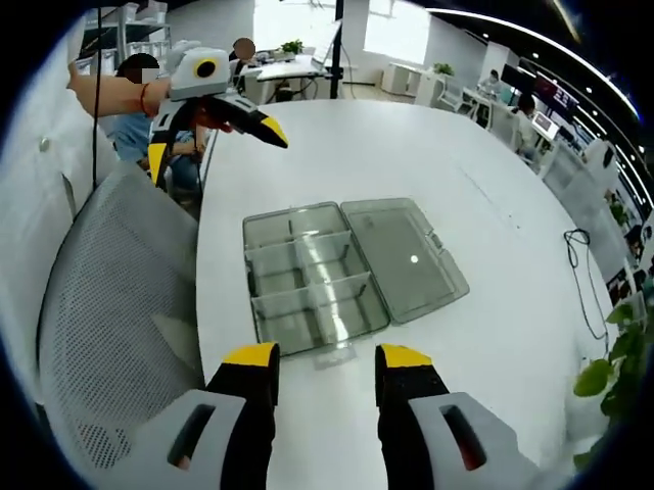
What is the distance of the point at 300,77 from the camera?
608mm

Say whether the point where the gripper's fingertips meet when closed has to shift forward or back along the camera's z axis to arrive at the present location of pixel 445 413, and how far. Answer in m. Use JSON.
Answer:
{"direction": "back", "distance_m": 0.076}

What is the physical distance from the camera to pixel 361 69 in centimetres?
352.1

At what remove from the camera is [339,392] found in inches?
6.93

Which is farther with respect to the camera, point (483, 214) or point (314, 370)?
point (483, 214)

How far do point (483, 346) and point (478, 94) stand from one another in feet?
13.34

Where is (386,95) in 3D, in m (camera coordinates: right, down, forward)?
(1.193, -3.120, 3.438)

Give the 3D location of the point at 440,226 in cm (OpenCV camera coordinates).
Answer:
(18.2, -3.8, 31.3)

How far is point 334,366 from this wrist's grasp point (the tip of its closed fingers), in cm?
8.6

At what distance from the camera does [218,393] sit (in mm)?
58

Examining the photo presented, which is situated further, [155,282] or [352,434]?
[155,282]

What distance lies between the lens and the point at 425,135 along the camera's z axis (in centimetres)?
53.6

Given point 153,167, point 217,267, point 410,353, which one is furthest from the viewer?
point 217,267

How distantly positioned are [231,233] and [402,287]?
0.761ft

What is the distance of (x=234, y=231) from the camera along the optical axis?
0.28m

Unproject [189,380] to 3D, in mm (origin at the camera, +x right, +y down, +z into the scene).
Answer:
(-148, 141, 165)

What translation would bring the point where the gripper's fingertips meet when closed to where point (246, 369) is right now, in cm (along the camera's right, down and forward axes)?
(-3.9, -1.0, -4.7)

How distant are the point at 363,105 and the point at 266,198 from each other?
0.60 m

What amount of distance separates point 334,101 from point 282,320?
76.6 centimetres

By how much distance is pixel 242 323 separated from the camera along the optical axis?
0.692 feet

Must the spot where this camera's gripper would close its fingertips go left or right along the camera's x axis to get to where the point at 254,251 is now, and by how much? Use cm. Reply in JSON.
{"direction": "left", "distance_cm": 7.6}

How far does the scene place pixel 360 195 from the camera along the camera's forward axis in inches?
13.36

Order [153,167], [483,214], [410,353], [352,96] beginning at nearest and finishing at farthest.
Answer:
[410,353]
[153,167]
[483,214]
[352,96]

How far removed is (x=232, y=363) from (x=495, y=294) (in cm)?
33.1

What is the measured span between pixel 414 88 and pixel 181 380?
5.26 metres

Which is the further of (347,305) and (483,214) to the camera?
(483,214)

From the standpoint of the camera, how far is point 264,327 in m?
0.21
